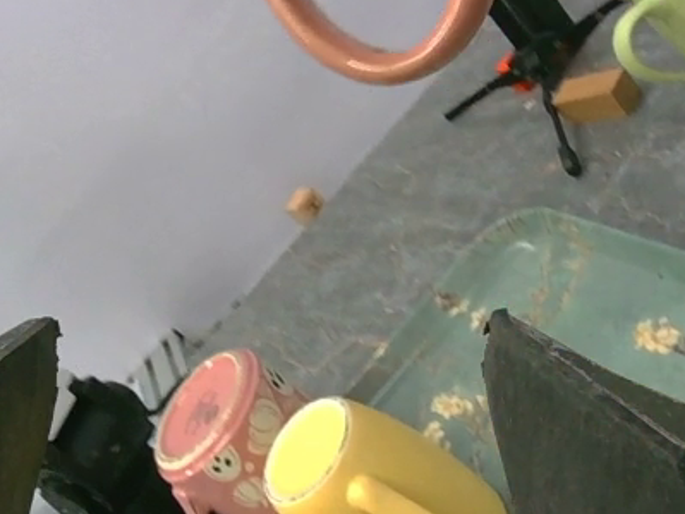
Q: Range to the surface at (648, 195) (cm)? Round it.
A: Approximately 46 cm.
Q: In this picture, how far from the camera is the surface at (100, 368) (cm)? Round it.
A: 83 cm from the camera.
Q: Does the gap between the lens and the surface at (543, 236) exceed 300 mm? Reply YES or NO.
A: YES
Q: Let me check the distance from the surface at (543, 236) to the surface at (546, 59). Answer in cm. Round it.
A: They're about 17 cm apart.
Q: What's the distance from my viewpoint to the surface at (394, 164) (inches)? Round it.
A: Maybe 28 in.
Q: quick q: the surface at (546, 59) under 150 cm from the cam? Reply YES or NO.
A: YES
